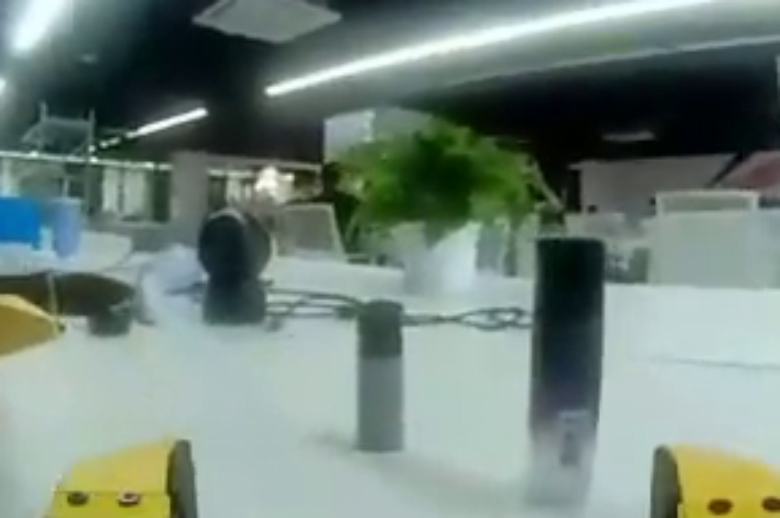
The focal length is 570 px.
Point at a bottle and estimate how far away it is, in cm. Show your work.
Location: (570, 365)
Edge pixels: (529, 369), (600, 372)
Span in pixels = √((600 − 529)² + (372 − 369)²) = 71 px
True span ≈ 3.1 cm
Depth = focal length × true span / span in pixels = 570 × 3.1 / 71 = 24.9 cm
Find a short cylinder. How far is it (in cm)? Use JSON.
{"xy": [381, 376], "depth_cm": 30.3}
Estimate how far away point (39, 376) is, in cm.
33.8
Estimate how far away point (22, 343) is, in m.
0.20
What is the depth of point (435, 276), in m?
0.99
